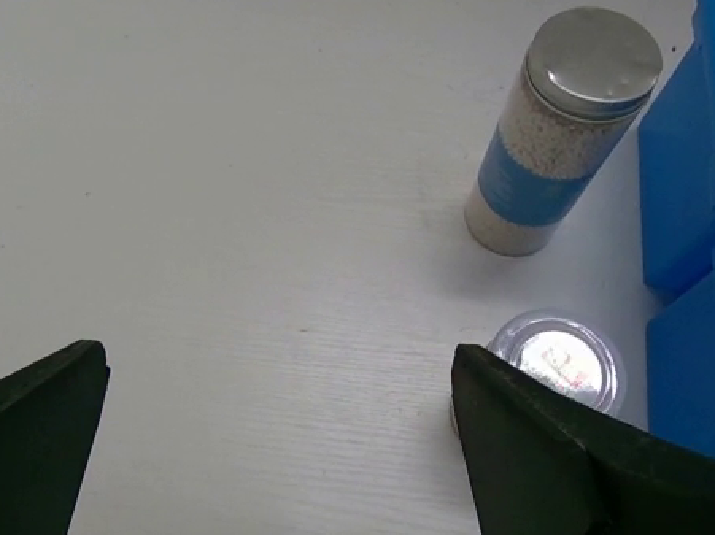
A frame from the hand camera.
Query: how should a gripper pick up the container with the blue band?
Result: grip it gently around its sides
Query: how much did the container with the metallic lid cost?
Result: can't tell the price from a photo
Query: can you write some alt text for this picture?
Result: dark gripper fingers over a pale tabletop with two round-lidded containers near some blue plastic on the right.
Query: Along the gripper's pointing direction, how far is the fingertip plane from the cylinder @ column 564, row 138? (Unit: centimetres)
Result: 16.1
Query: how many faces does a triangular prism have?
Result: five faces
